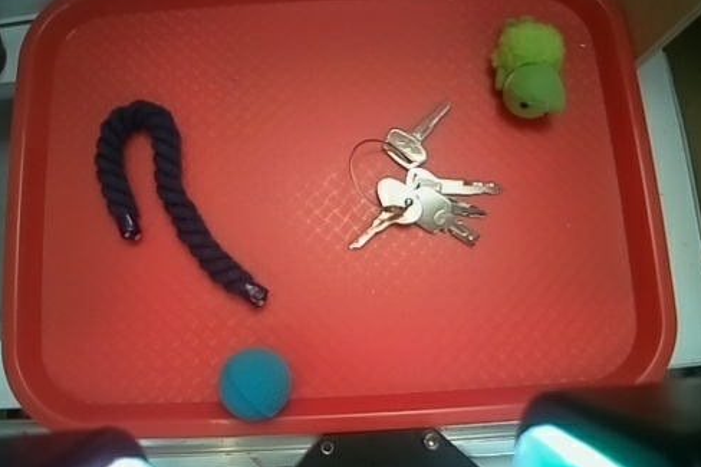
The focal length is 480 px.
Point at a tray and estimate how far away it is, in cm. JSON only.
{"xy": [336, 414], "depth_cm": 28.9}
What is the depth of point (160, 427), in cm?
28.9
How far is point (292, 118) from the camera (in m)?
0.328
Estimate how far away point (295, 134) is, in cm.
32.7
